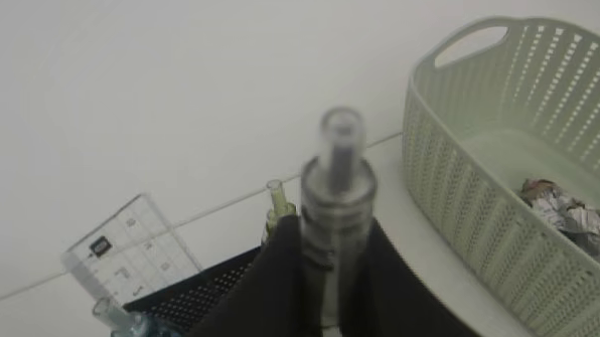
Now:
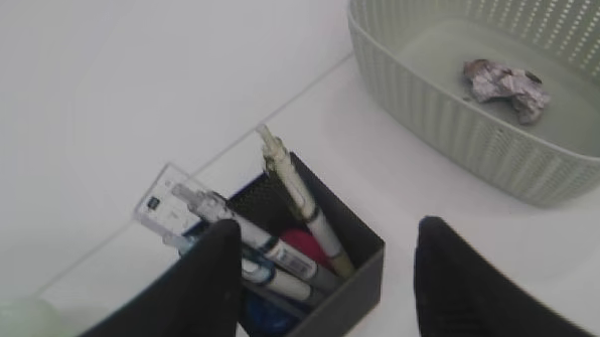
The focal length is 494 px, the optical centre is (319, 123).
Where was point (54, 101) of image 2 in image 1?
[42, 103]
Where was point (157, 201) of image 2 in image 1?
[107, 245]
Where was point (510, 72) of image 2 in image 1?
[583, 205]
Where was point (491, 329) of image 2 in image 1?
on the gripper
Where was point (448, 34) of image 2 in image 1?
[505, 144]
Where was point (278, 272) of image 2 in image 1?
out of view
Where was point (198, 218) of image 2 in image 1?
[160, 287]
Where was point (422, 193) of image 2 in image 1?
hidden
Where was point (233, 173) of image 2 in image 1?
[218, 239]
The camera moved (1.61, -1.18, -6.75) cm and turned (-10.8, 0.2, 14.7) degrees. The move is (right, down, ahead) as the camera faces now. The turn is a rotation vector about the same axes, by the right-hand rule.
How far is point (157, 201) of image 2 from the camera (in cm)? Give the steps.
In image 1: (107, 245)
Lens distortion: small
Corrected for the turn = (107, 245) rotated by (10.8, -0.2, -14.7) degrees = (138, 198)
Disparity in x = 138 - 157 = -19 px
Pixels from centre = 138 - 319 = -181 px
Depth = (focal length × move right - pixels from centre × move ahead) / disparity = (494 × 1.61 - (-181) × (-6.75)) / (-19) = (795.34 - 1221.75) / (-19) = -426.41 / (-19) = 22.4 cm
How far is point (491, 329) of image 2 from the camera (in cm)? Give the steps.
In image 1: it moves with the camera, so can't triangulate
Depth by eye ≈ 7.3 cm
